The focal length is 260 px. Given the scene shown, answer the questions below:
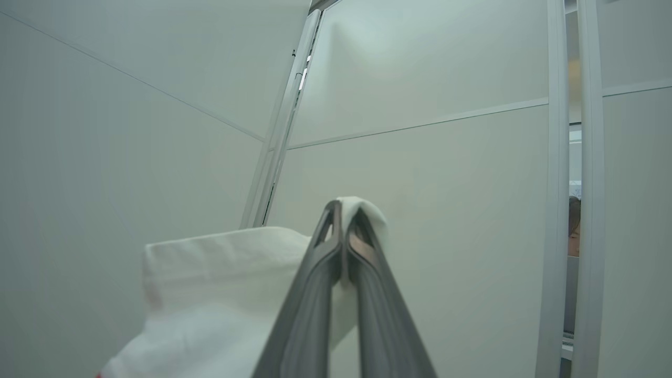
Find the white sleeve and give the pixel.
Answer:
(225,283)

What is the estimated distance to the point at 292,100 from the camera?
2.562 ft

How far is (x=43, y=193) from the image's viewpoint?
444 millimetres
